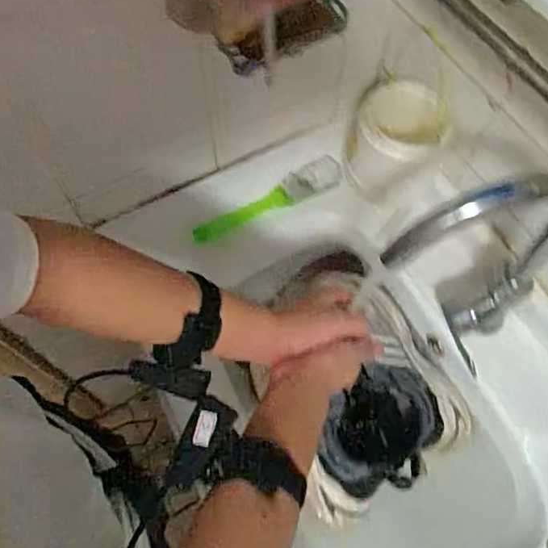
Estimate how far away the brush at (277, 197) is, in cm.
83.4
